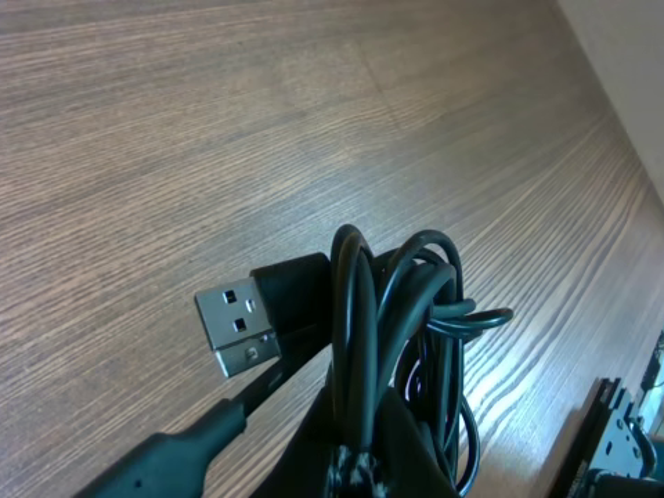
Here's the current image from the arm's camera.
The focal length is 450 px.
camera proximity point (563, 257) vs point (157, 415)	point (157, 415)
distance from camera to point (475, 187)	450mm
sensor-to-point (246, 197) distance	315mm
